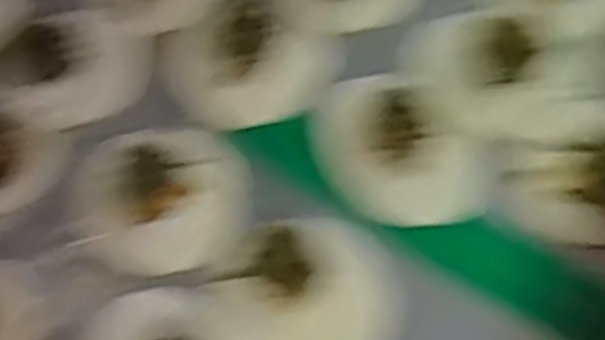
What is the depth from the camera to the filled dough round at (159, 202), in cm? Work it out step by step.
Opposite edges: (68, 202), (251, 202)
Real size parallel to the image plane ~ 10.7 cm
Apparent size = 251 - 68 = 183 px
Focal length ~ 780 px
Depth = focal length * real size / apparent size = 780 * 10.7 / 183 = 45.6 cm
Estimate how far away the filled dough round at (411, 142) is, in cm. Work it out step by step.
Opposite edges: (313, 151), (484, 151)
Real size parallel to the image plane ~ 10.1 cm
Apparent size = 484 - 313 = 171 px
Depth = focal length * real size / apparent size = 780 * 10.1 / 171 = 46.1 cm
